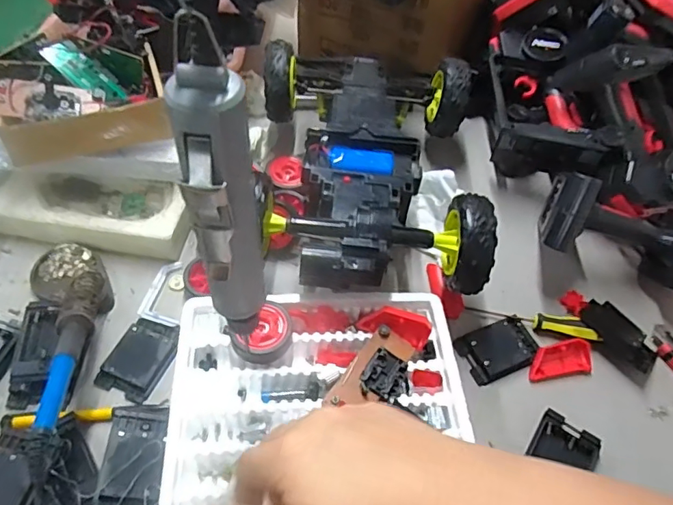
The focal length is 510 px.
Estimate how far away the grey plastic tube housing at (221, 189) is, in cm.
25.8
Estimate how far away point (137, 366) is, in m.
0.481
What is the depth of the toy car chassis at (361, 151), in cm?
55.7
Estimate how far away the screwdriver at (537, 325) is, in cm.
53.6
